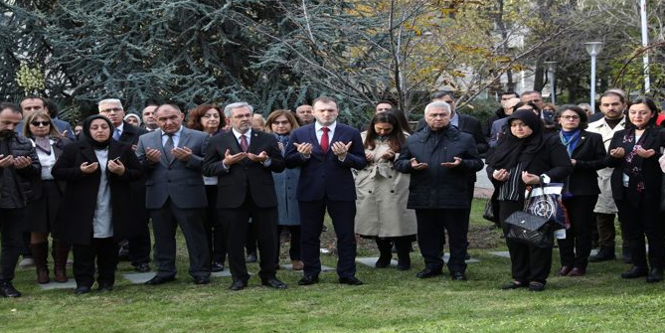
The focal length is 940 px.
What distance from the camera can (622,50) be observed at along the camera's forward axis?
3385 centimetres

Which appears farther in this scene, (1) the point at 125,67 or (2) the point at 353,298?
(1) the point at 125,67

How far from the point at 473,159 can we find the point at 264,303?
9.07 ft

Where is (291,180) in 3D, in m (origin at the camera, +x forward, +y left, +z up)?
(10.97, 0.47, -0.16)

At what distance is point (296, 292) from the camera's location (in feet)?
29.7

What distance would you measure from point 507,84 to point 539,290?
2618 centimetres

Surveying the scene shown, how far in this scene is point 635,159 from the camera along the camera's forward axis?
9.48m

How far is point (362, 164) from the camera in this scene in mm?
9564

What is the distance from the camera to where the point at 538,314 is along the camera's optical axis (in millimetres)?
7448

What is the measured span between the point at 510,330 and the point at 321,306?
6.75 ft

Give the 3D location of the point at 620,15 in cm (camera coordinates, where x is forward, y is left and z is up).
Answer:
(3266, -995, 522)

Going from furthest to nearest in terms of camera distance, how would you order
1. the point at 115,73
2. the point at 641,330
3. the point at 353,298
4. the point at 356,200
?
the point at 115,73 > the point at 356,200 > the point at 353,298 > the point at 641,330

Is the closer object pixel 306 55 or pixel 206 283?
pixel 206 283

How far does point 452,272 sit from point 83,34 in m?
10.5

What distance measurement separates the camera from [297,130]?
9788 mm

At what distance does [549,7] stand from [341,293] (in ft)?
79.3

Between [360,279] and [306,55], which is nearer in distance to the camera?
[360,279]

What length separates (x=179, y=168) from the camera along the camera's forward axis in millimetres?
9655

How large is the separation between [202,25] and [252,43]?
3.40 ft

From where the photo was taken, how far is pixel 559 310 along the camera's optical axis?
300 inches

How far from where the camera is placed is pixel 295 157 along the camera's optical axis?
955 cm

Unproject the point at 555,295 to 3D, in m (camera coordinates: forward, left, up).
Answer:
(8.54, -2.01, -1.17)

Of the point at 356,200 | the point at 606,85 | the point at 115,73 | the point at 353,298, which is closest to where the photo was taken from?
the point at 353,298
